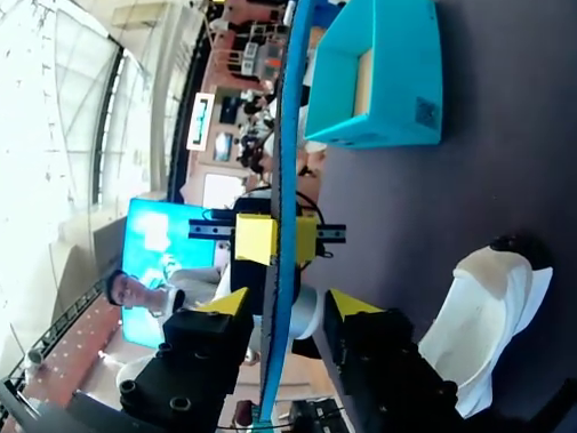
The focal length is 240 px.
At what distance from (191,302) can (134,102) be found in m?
6.161

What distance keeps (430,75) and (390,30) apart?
0.095 meters

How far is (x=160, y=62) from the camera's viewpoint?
15.644 feet

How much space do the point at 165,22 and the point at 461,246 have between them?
279.21 inches

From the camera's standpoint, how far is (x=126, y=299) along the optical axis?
895 millimetres

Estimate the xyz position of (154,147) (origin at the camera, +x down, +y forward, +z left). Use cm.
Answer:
(-184.6, 572.8, 370.4)

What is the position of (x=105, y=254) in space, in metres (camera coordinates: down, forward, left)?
(0.988, 4.558, 4.416)

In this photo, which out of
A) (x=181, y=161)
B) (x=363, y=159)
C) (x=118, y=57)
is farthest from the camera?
(x=181, y=161)

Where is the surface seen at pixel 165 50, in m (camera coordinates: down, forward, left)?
(-4.379, 4.688, 3.339)

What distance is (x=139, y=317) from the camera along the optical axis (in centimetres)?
127.8

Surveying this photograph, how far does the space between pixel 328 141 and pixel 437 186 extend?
0.318 metres

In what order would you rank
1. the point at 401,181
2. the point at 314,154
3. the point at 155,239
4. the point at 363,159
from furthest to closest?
the point at 314,154, the point at 155,239, the point at 363,159, the point at 401,181

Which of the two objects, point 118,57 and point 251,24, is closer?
point 118,57

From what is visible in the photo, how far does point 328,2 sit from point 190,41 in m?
4.973

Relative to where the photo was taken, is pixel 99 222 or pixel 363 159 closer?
pixel 363 159

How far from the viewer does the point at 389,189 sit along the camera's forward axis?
0.460m

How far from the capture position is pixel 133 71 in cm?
438.3

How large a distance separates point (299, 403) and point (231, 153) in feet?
19.623

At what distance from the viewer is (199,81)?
5929 millimetres

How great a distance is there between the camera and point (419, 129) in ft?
0.982

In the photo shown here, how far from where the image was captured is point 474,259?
151mm

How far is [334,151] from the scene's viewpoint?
78.7cm

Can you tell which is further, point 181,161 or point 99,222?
point 181,161
